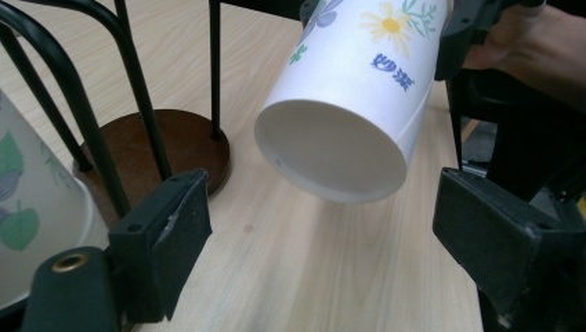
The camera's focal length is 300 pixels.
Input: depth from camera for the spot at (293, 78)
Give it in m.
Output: 0.095 metres
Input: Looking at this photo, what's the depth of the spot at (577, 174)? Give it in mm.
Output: 1150 millimetres
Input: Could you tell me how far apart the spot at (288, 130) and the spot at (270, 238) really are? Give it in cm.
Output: 11.3 centimetres
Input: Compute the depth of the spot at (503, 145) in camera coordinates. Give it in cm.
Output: 37.9 centimetres
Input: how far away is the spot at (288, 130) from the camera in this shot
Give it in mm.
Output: 100 millimetres
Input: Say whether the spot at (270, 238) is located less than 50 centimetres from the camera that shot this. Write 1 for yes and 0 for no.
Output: 1
